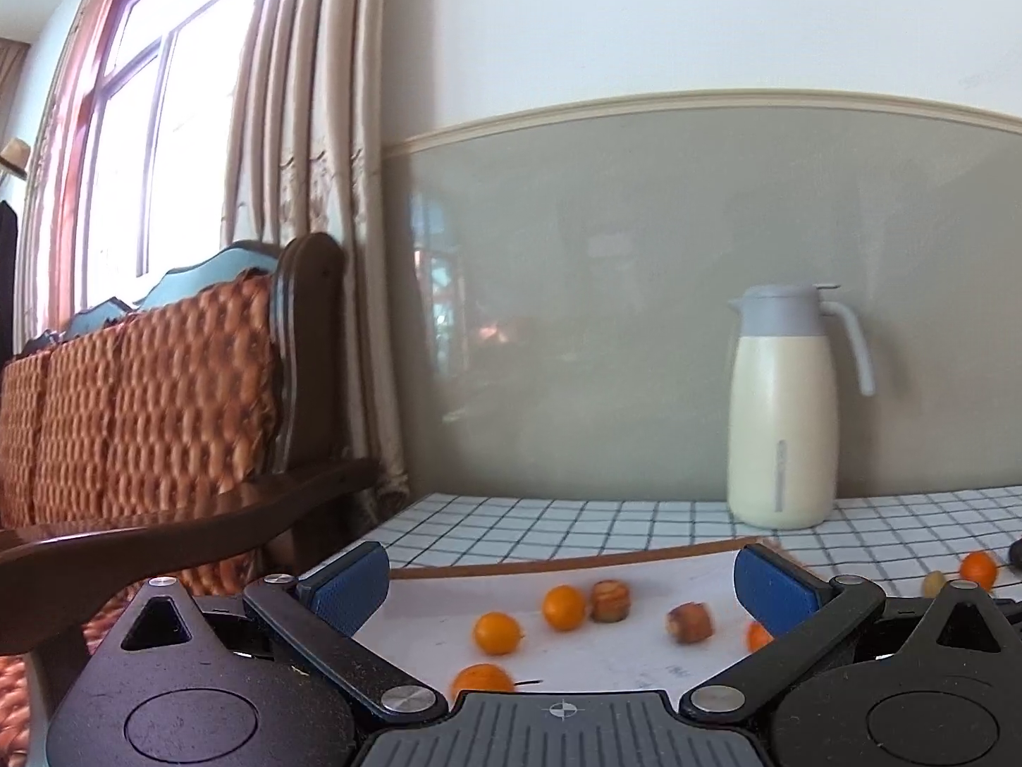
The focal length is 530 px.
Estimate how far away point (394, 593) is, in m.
0.405
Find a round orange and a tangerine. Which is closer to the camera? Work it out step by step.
Round orange: at (565, 609), depth ≈ 38.5 cm
Tangerine: at (483, 675), depth ≈ 28.3 cm
Compare the depths: 28.3 < 38.5
Closer: tangerine
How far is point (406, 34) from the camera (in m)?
0.748
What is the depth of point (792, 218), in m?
0.640
